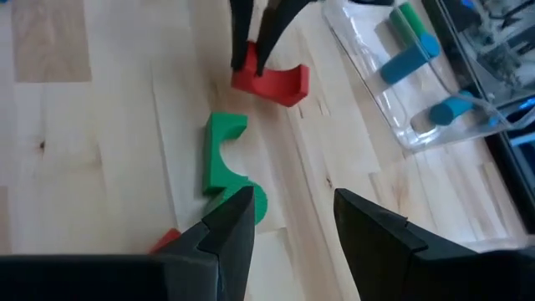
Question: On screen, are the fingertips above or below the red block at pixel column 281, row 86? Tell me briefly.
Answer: The fingertips appear below the red block at pixel column 281, row 86 in the image.

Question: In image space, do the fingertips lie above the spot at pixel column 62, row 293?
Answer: Yes.

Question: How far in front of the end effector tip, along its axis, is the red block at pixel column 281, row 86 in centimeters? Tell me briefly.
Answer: 14.3 centimeters or so.

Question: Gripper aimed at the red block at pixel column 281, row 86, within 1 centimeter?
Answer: No.

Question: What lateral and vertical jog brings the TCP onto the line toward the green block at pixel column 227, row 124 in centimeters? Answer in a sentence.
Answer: Move the gripper 4.6 centimeters left and 0.1 centimeters up.

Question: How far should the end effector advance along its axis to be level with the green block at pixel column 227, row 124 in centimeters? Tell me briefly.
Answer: 11.0 centimeters along the approach axis.

